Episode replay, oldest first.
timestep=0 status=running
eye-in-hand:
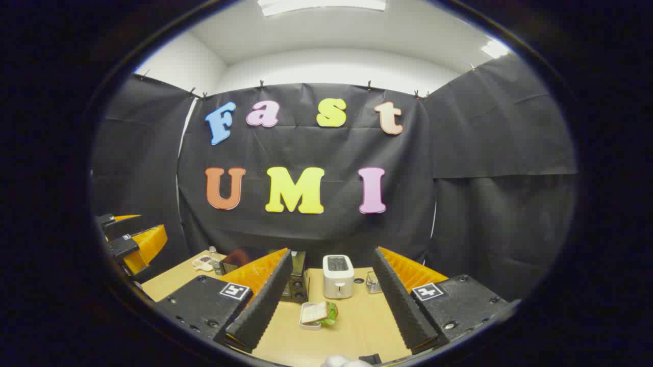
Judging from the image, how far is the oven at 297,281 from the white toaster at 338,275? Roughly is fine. 154 mm
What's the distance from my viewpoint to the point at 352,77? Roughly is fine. 998 mm
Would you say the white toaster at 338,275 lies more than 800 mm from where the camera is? no
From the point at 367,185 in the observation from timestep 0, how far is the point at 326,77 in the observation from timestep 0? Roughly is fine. 984 mm
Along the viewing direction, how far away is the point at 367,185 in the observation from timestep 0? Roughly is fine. 937 mm
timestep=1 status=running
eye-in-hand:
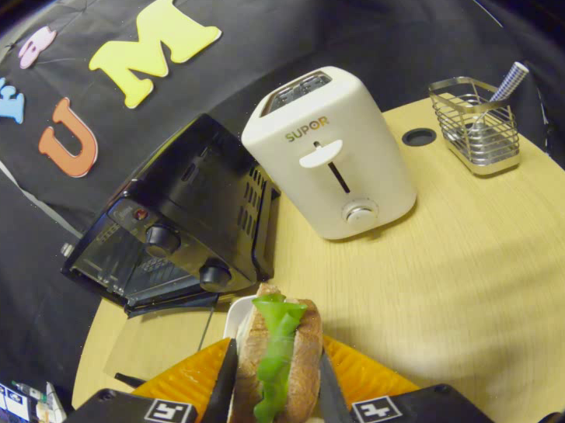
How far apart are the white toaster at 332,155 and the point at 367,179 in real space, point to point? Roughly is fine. 45 mm
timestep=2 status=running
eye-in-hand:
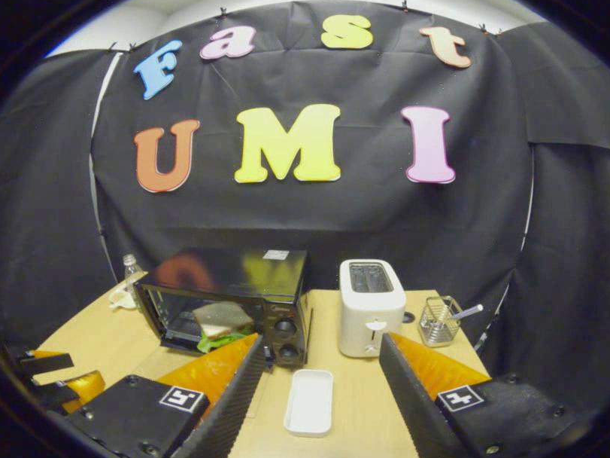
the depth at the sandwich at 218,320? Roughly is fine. 443 mm
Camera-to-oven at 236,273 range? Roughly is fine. 440 mm
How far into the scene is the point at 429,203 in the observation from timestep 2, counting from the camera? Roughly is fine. 702 mm
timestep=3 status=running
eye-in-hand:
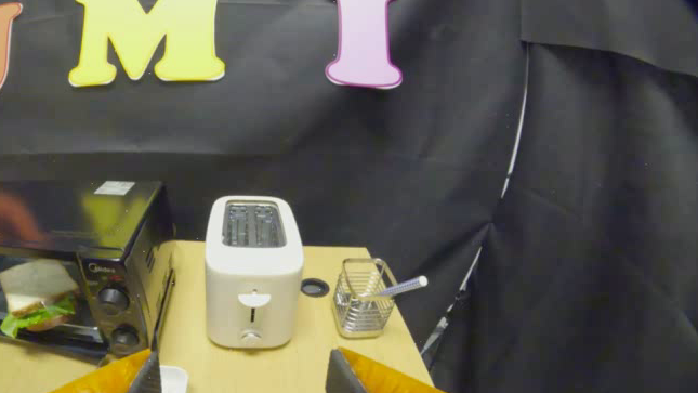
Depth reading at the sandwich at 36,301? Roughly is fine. 284 mm
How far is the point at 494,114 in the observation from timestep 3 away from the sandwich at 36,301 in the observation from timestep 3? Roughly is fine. 1014 mm
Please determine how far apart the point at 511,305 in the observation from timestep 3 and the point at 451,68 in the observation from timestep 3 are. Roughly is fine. 656 mm
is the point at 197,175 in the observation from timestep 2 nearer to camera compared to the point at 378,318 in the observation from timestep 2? no
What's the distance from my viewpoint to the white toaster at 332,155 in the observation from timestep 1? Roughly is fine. 170 mm
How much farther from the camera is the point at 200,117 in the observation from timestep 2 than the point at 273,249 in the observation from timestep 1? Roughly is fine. 430 mm
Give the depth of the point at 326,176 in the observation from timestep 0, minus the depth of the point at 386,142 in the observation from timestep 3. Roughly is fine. 186 mm
